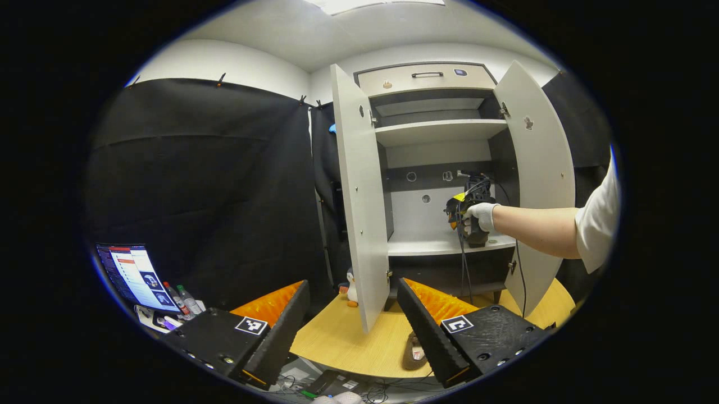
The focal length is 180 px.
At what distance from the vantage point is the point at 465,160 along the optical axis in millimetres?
664

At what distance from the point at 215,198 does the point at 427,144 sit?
984 millimetres

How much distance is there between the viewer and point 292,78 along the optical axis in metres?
1.286

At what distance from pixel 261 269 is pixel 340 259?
2.130 ft

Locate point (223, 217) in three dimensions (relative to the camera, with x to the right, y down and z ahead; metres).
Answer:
(-0.617, 0.072, 0.647)

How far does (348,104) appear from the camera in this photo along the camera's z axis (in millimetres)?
333

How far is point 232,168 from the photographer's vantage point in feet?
2.225

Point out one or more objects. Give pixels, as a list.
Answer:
- tabletop [342,342]

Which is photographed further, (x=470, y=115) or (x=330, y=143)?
(x=330, y=143)

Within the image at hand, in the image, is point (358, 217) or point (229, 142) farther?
point (229, 142)

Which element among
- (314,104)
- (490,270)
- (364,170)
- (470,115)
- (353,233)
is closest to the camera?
(353,233)

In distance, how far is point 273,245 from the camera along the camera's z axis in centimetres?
88.6

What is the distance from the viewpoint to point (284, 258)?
938 mm

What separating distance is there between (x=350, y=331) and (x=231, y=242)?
2.211ft

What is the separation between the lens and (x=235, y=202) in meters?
0.705

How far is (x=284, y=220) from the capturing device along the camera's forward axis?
0.962 m

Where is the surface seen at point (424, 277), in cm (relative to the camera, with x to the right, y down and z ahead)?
(26.1, 33.1, 62.5)

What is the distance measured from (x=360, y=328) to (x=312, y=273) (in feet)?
2.298
